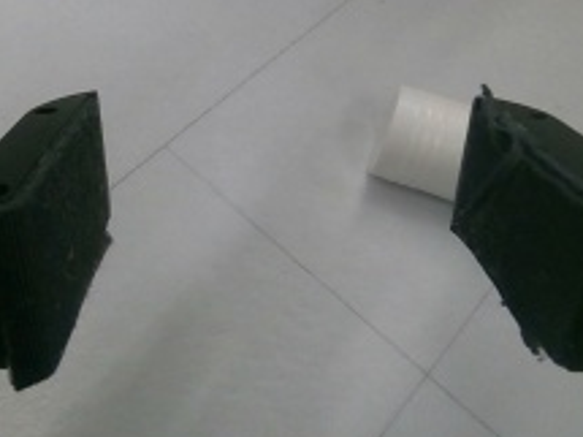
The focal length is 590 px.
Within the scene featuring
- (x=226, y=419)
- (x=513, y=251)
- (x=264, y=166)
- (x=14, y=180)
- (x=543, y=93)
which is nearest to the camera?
(x=14, y=180)

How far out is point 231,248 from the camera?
0.494ft

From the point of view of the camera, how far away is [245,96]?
0.567 feet

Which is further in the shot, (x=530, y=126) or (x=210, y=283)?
(x=210, y=283)

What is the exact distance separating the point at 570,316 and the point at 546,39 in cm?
14.7

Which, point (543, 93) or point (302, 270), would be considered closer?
point (302, 270)

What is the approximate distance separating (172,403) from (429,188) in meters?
0.084

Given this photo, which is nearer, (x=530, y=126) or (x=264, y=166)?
(x=530, y=126)

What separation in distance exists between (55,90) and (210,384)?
95 millimetres

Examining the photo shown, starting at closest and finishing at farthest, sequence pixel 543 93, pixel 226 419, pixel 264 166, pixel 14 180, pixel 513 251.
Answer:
pixel 14 180
pixel 513 251
pixel 226 419
pixel 264 166
pixel 543 93

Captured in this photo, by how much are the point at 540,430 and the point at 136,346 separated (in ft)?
0.312

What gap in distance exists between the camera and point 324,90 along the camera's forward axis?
0.583 feet

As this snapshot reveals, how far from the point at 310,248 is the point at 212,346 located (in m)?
0.036

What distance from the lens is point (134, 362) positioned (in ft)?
0.439

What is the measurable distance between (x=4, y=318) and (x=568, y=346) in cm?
7.7

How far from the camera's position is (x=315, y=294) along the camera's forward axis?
5.85 inches

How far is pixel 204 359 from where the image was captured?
0.449ft

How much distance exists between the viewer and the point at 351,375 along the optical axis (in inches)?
5.53

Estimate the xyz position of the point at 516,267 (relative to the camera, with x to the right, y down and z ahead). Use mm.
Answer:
(35, 7, 95)

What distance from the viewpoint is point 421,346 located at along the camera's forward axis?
147 mm

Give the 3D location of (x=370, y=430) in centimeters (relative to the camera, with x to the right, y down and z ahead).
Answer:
(1.7, 4.7, 13.6)

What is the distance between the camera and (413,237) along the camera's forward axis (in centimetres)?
16.0

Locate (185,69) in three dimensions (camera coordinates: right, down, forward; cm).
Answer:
(-3.2, -4.5, 17.4)
